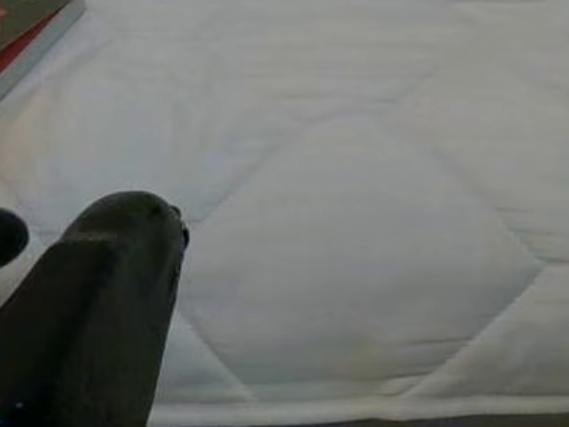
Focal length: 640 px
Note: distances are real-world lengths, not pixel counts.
[request] Say how far point (13, 252) is from point (310, 122).
[reply] About 12.2 cm
[request] So how far away from us is point (258, 67) in this picture?
[reply] About 29.3 cm
[request] Point (13, 252) is how far from the camera?
[reply] About 22.8 cm
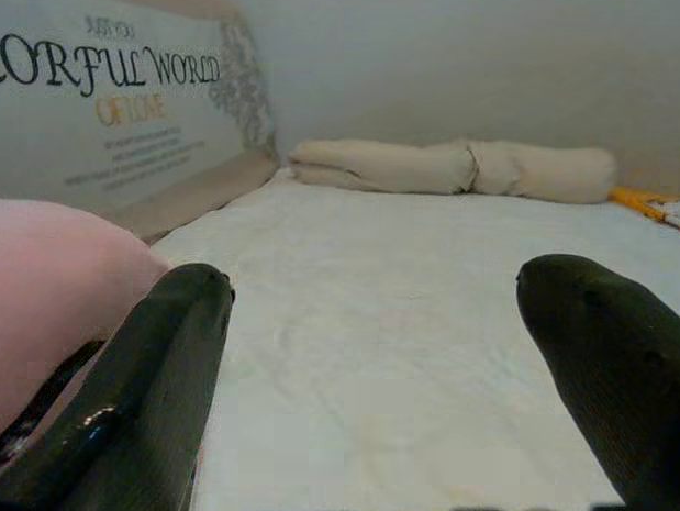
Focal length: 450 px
[request] Say how far point (124, 177) is from point (149, 197).
[reply] About 7.5 cm
[request] So how far away from us is point (124, 19) in this picture?
[reply] About 78.4 cm
[request] Point (62, 98) is how far from the camera?
[reply] About 64.0 cm
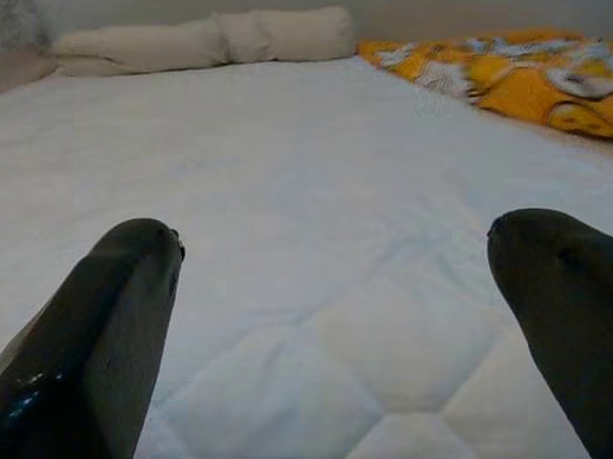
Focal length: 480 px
[request] Say how far point (600, 275) is from point (206, 402).
[reply] About 30.1 cm
[request] So how far away from us is point (600, 275) in this picture?
[reply] About 7.2 cm
[request] Point (206, 402) is how far from the camera?
[reply] About 32.9 cm
